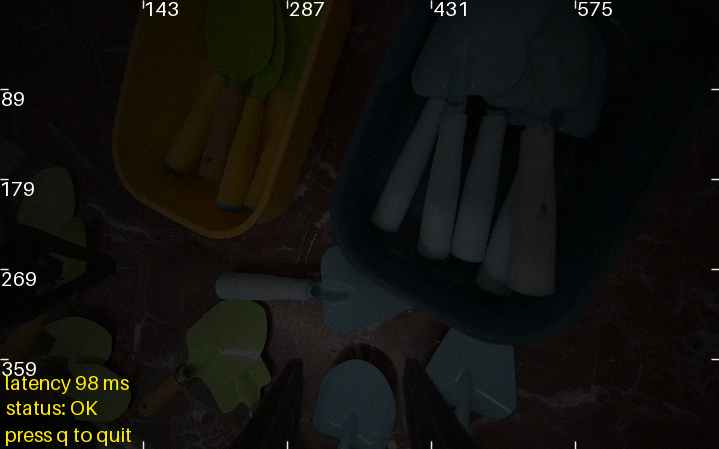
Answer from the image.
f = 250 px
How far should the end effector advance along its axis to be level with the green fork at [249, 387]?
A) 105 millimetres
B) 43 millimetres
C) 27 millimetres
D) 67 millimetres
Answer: A)
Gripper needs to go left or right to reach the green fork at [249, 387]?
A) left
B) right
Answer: A)
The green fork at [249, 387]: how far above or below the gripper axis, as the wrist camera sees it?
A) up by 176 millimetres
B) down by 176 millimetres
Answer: B)
